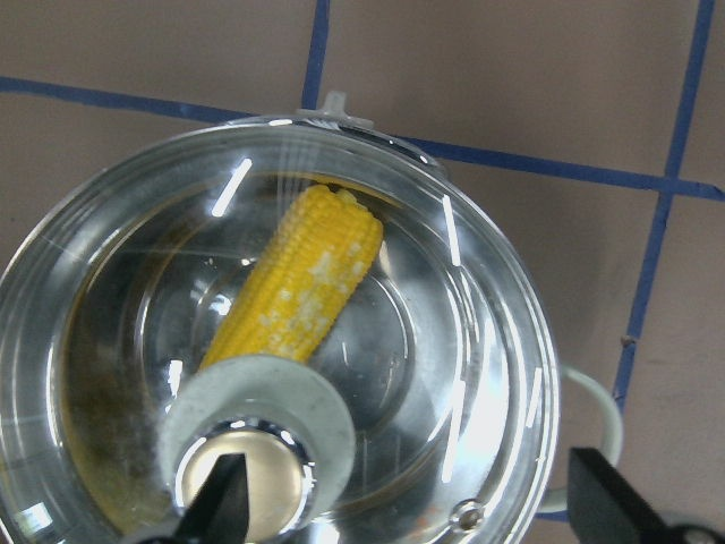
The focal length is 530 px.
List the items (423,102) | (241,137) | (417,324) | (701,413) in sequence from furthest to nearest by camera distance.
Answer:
(701,413) > (423,102) > (417,324) > (241,137)

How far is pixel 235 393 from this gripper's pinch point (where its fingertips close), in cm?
6.4

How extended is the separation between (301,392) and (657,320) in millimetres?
279

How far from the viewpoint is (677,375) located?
0.36 m

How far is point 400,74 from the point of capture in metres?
0.34

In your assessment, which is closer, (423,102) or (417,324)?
(417,324)

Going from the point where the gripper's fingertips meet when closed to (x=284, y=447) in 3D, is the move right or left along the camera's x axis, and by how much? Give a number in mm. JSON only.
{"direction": "left", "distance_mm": 37}

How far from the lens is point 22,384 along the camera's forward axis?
224 millimetres

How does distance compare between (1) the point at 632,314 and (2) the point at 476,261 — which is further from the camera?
(1) the point at 632,314

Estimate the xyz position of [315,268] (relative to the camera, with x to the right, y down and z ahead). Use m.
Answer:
(-0.024, -0.002, 0.257)

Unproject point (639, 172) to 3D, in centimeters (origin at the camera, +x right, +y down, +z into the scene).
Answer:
(18.0, -6.5, 34.5)

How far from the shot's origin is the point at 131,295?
0.28m

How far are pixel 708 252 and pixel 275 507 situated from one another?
0.33m

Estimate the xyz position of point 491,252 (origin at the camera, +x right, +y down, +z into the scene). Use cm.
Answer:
(5.2, -0.8, 21.9)

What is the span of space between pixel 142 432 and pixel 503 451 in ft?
0.61

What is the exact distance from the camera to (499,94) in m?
0.34

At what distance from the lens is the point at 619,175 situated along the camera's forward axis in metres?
0.34

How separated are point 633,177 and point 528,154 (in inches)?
2.79

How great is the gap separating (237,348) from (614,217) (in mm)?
255

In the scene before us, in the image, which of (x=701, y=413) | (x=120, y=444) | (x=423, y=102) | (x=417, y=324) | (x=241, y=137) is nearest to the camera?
(x=241, y=137)

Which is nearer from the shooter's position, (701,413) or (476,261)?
(476,261)

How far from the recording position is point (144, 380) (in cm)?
29.6

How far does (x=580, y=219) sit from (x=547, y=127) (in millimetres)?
64

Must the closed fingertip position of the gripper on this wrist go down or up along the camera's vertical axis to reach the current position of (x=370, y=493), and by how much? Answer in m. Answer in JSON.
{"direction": "down", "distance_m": 0.071}

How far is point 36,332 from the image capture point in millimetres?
224

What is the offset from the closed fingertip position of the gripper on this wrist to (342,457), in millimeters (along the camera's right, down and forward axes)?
(-20, 10, 31)

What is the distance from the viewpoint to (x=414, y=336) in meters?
0.32
